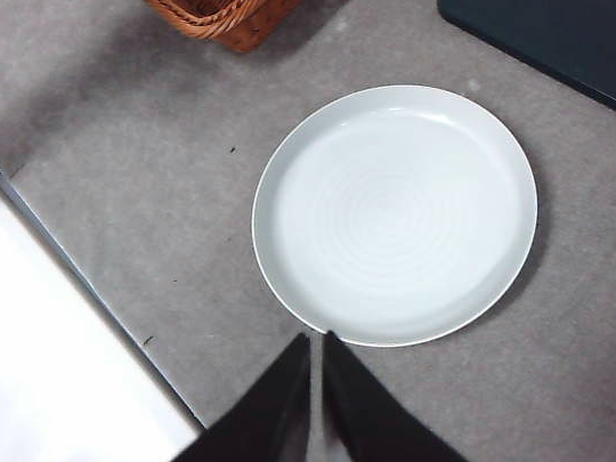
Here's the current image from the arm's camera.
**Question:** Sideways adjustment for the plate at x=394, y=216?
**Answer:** right: 5.4 centimetres

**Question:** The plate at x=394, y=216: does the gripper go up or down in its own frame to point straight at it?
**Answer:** down

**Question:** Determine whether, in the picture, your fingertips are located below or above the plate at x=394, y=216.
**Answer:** below

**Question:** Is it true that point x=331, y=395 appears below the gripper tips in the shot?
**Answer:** yes

